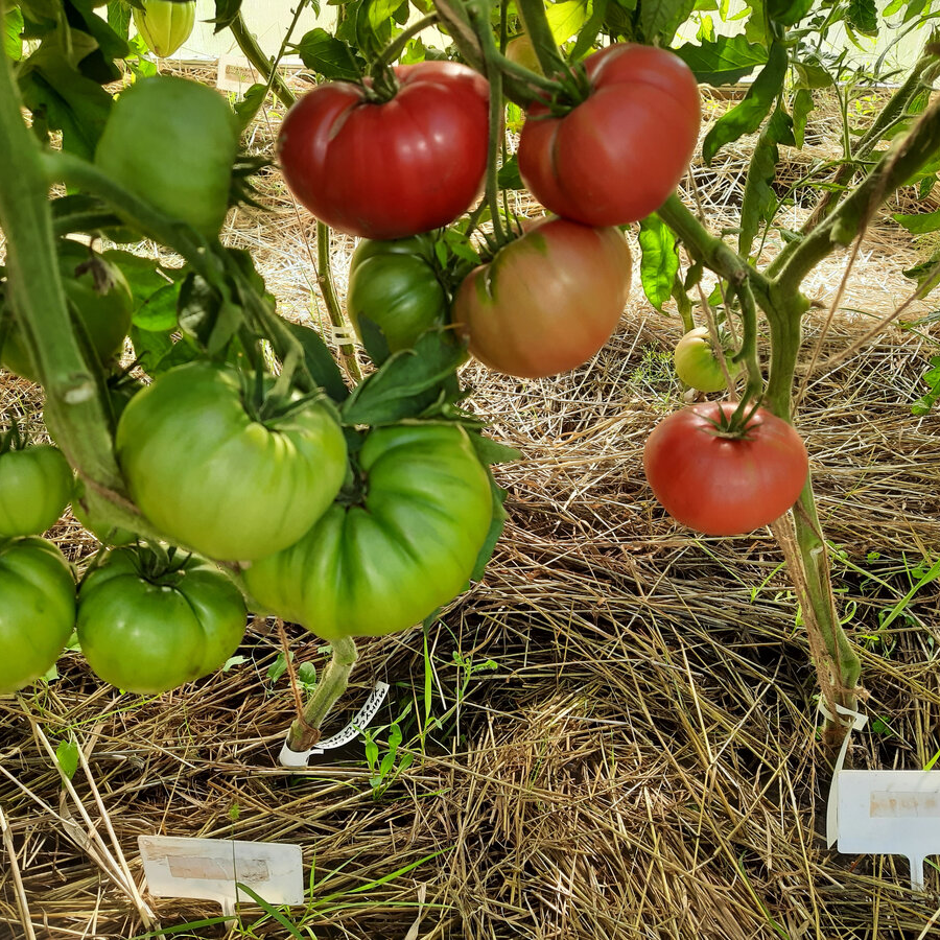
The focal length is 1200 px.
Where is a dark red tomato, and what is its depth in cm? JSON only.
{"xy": [390, 151], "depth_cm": 53.5}
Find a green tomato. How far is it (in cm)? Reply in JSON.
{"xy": [386, 539], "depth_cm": 49.8}
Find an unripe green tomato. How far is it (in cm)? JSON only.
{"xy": [172, 148], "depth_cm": 44.7}
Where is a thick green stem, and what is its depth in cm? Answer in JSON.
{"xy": [879, 186], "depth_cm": 61.2}
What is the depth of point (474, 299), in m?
0.603
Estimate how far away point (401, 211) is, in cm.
55.4
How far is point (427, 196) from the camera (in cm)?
55.0
